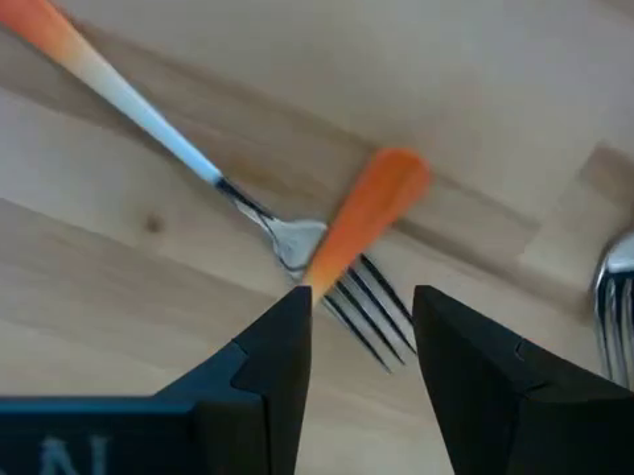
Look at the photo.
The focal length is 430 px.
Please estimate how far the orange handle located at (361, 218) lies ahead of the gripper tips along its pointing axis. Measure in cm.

Projected onto the approach axis, the distance from the fingertips to the orange handle located at (361, 218) comes to 2.9 cm.

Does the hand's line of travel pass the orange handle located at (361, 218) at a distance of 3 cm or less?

Yep

